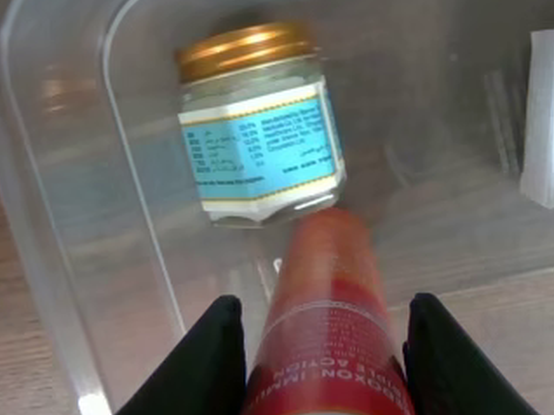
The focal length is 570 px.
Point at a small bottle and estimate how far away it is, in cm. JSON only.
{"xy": [263, 147], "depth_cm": 14.7}
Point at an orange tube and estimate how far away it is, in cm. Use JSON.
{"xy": [328, 391], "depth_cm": 7.1}
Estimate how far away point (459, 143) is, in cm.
19.1
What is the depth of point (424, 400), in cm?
7.8
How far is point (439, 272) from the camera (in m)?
0.196
